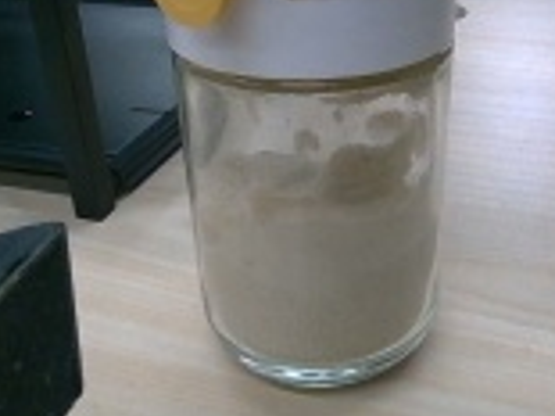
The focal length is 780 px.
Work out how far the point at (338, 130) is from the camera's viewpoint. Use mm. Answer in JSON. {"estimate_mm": 141}
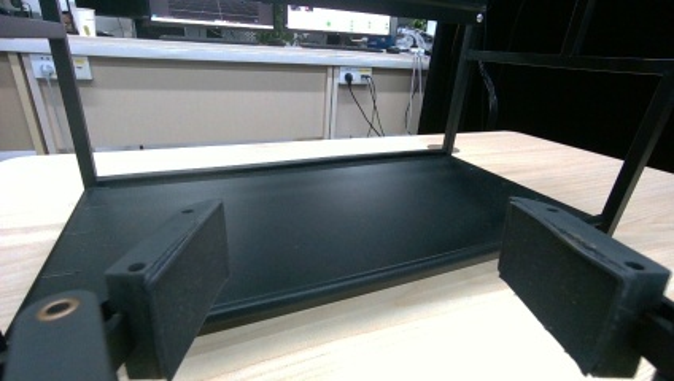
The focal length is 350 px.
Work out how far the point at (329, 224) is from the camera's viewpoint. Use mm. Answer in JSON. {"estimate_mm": 234}
